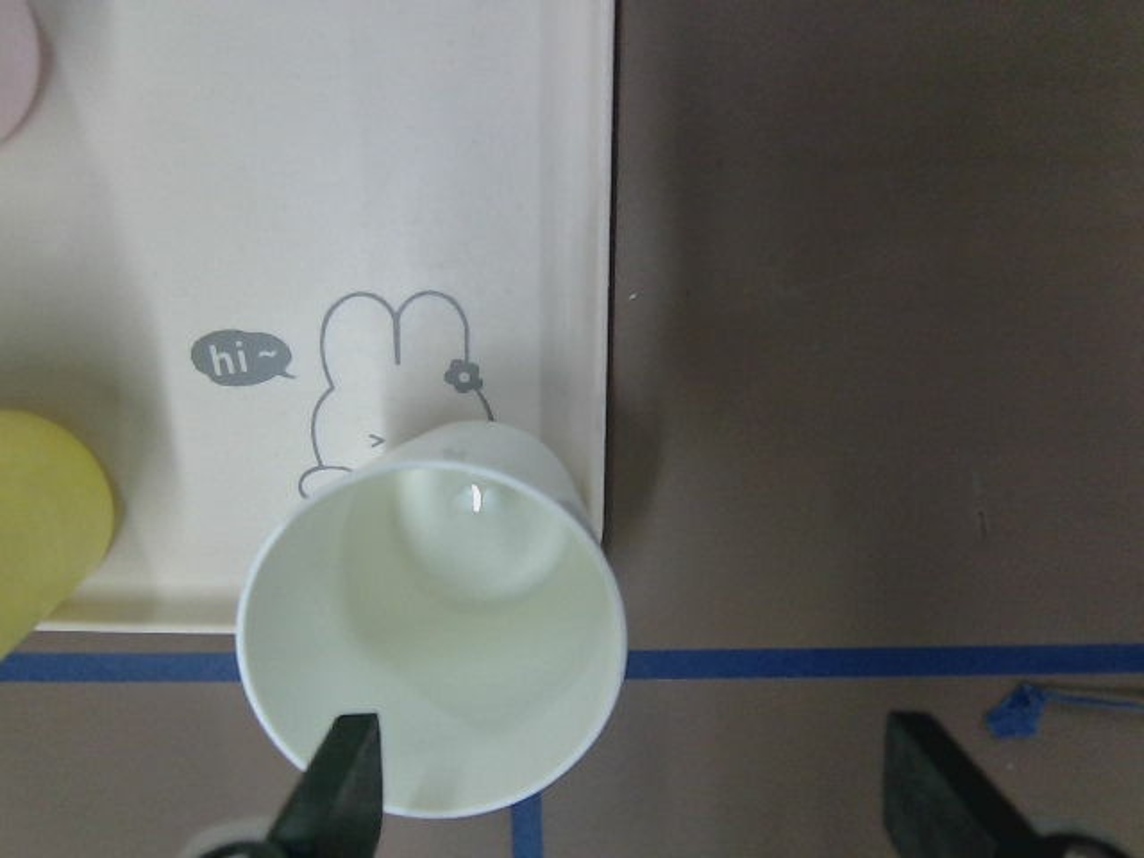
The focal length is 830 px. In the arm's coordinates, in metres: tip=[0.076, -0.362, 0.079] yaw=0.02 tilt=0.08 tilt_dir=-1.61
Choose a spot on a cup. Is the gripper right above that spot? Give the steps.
Cup: pixel (438, 597)
Going straight down, the gripper lands at: (620, 564)
Offset right in the picture ≈ -0.055 m
Offset up in the picture ≈ -0.008 m
Picture right, in the arm's axes = (cos(yaw), sin(yaw)) = (cos(0.02), sin(0.02)) = (1.000, 0.020)
Picture up, in the arm's axes = (-sin(yaw), cos(yaw)) = (-0.020, 1.000)
Move = offset right · picture right + offset up · picture up = -0.055 · (1.000, 0.020) + (-0.008) · (-0.020, 1.000) = (-0.055, -0.009) m
Goal = tip + move = (0.076, -0.362) + (-0.055, -0.009) = (0.021, -0.371) m
Distance to move = √((-0.055)² + (-0.009)²) = 0.056 m
Lined up (within 0.02 m)? 0.056 ≥ 0.02, so no
